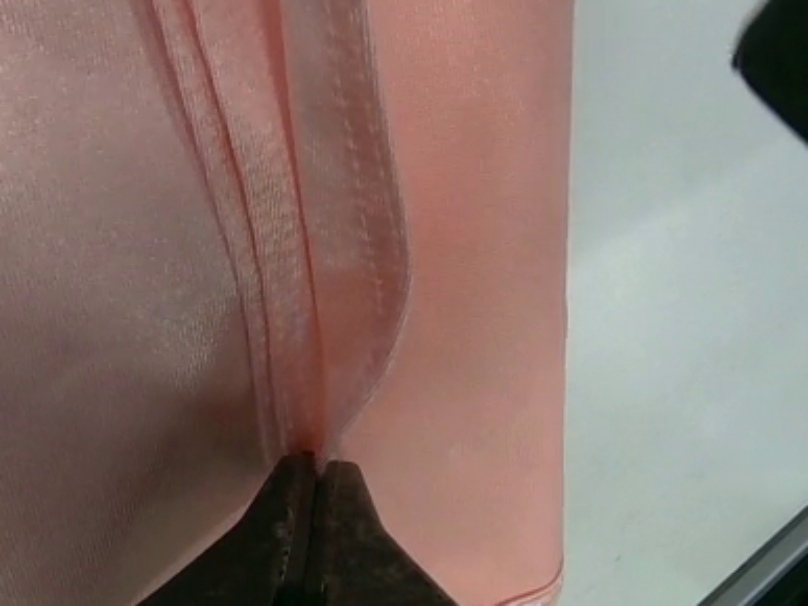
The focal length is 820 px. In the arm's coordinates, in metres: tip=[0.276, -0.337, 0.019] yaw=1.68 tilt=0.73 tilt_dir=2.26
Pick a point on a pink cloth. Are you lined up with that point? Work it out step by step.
Pink cloth: at (103, 193)
Going straight down, the gripper lands at: (302, 457)
Error right in the image ≈ -0.030 m
Error up in the image ≈ 0.057 m
Image right, in the arm's axes = (cos(yaw), sin(yaw)) = (cos(1.68), sin(1.68)) = (-0.109, 0.994)
Image up, in the arm's axes = (-sin(yaw), cos(yaw)) = (-0.994, -0.109)
Move = error right * image right + error up * image up = -0.030 * (-0.109, 0.994) + 0.057 * (-0.994, -0.109) = (-0.053, -0.036) m
New position = tip + move = (0.276, -0.337) + (-0.053, -0.036) = (0.223, -0.373) m
Distance to move = sqrt((-0.053)^2 + (-0.036)^2) = 0.064 m
Lined up (within 0.02 m)? 0.064 >= 0.02, so no
